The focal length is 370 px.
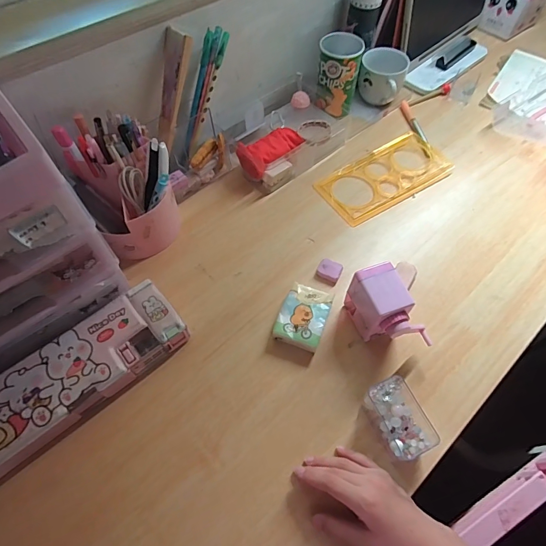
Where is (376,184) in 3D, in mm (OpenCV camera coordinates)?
(161, -137, 575)

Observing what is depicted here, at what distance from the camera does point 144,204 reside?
0.48 m

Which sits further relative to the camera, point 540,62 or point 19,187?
point 540,62

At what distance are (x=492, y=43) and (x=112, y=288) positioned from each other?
3.077 ft

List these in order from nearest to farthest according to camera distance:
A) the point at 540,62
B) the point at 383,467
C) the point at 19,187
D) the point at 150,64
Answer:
the point at 19,187 → the point at 383,467 → the point at 150,64 → the point at 540,62

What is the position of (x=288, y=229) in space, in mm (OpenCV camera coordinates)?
(23, -62, 531)

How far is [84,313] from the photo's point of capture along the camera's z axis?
422 mm

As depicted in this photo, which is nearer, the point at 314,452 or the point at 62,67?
the point at 314,452

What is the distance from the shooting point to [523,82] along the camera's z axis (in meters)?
0.69

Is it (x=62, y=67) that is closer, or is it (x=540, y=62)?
(x=62, y=67)

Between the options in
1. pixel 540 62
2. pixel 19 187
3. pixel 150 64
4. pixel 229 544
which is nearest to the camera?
pixel 19 187

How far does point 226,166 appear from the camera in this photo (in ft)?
1.94

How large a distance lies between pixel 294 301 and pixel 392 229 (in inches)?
7.68

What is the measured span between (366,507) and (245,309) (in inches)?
9.65

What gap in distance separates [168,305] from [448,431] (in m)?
0.34

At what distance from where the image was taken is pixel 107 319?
1.387 feet

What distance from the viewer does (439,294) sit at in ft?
1.57

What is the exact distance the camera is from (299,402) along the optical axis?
1.339 ft

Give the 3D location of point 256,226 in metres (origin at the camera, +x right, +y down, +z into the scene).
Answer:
(-0.024, -0.066, 0.534)

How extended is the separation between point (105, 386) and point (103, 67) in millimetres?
374

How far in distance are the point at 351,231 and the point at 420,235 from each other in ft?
0.32

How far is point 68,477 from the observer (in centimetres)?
37.4

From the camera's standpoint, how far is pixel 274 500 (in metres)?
0.36
